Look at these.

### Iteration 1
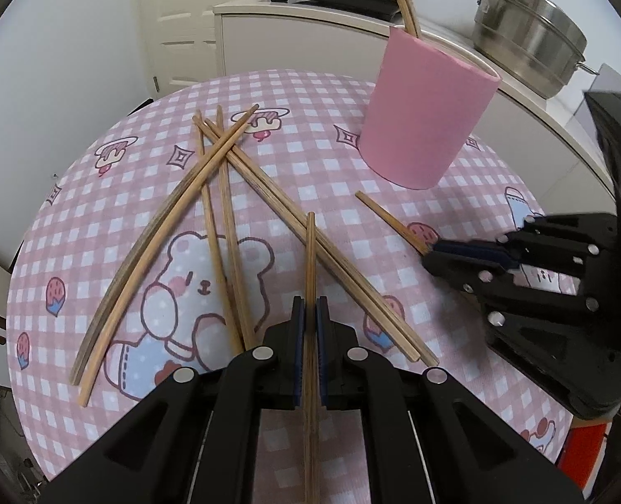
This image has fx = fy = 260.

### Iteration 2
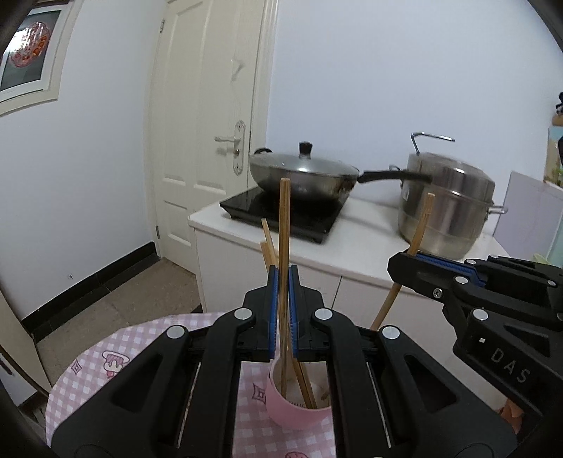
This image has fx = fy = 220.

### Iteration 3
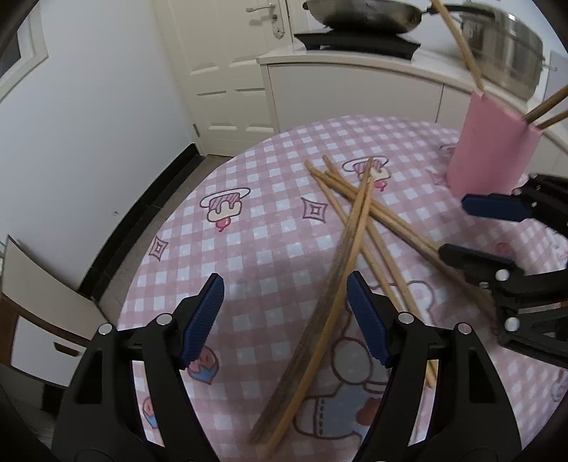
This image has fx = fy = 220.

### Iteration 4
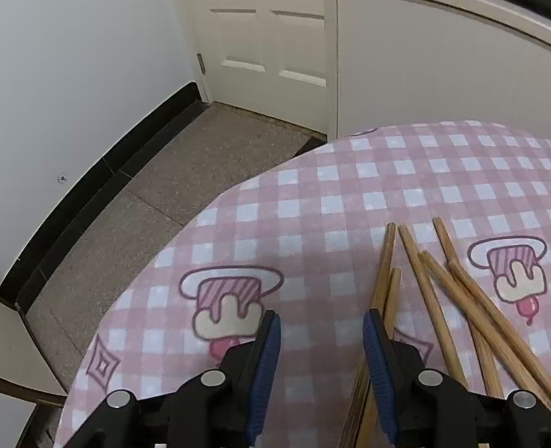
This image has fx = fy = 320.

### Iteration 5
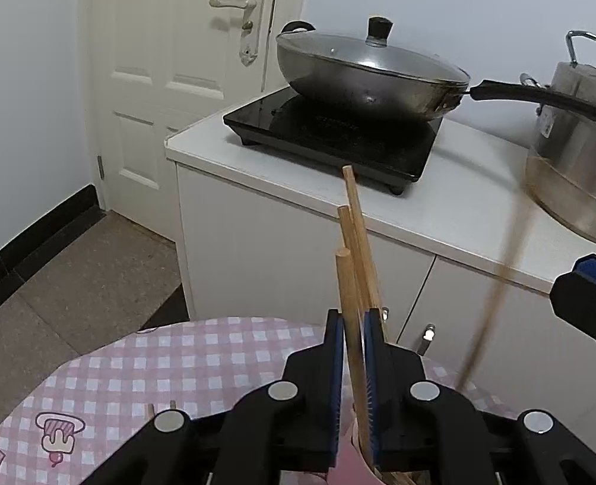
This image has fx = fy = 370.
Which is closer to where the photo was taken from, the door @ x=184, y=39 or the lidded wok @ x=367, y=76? I'd say the lidded wok.
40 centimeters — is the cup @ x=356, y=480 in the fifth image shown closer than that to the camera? Yes
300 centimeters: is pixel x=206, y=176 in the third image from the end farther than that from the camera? No
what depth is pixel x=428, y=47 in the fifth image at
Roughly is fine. Its depth is about 69 centimeters.
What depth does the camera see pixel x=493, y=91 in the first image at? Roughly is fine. About 10 centimeters from the camera.
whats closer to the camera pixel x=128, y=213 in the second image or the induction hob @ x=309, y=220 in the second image The closer one is the induction hob @ x=309, y=220 in the second image.
